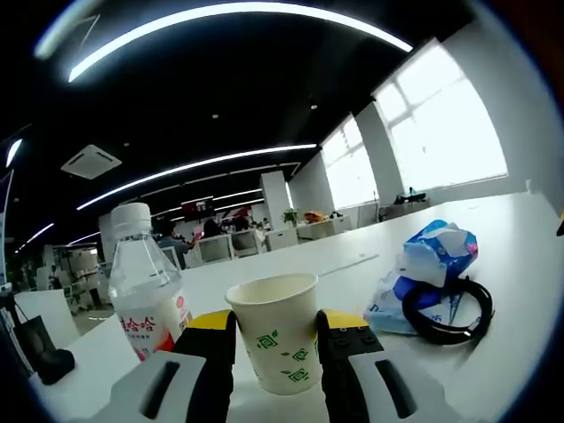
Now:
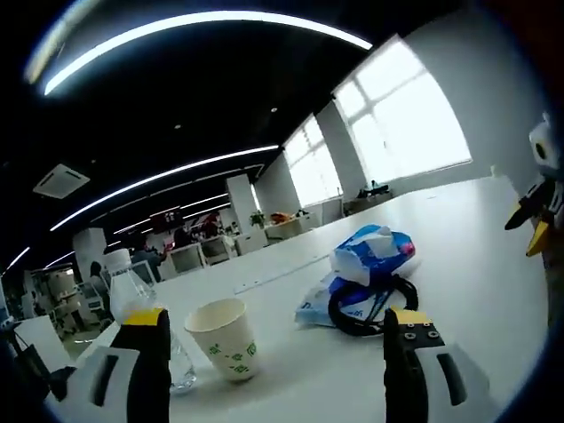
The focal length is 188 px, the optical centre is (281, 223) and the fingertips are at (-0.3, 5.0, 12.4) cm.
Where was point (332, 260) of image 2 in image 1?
[399, 256]
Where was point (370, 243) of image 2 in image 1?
[442, 239]
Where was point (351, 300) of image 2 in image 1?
[422, 304]
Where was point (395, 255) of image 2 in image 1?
[464, 255]
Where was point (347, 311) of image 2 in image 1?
[426, 315]
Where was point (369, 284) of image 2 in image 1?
[443, 285]
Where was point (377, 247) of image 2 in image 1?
[449, 244]
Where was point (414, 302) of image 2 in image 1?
[488, 309]
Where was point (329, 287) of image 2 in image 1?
[393, 288]
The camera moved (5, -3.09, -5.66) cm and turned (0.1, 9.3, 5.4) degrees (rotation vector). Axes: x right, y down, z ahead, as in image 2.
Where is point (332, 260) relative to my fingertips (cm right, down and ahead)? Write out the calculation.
Match in image 1: (399, 256)
Lens distortion: too large to triangulate
Estimated depth ≈ 32.7 cm
Right of the camera ≈ 9.2 cm
Down from the camera ≈ 6.7 cm
Offset = (right, down, depth) - fingertips = (9.2, 6.7, 32.7) - (-0.3, 5.0, 12.4) = (9.5, 1.7, 20.3) cm
Between the fingers? no
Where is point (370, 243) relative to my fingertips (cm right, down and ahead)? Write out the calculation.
Match in image 1: (442, 239)
Lens distortion: too large to triangulate
Estimated depth ≈ 28.0 cm
Right of the camera ≈ 14.5 cm
Down from the camera ≈ 3.3 cm
Offset = (right, down, depth) - fingertips = (14.5, 3.3, 28.0) - (-0.3, 5.0, 12.4) = (14.8, -1.7, 15.6) cm
Between the fingers? no
